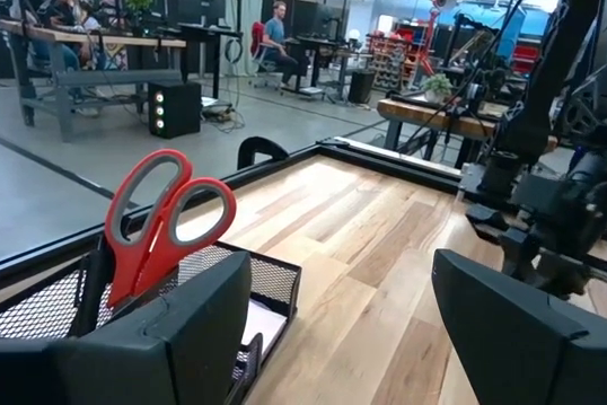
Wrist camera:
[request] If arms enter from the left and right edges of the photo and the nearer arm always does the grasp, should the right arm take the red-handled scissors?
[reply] No.
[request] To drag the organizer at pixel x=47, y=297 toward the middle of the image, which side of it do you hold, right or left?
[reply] Right.
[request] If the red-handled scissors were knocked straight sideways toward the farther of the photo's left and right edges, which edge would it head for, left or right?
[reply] Right.
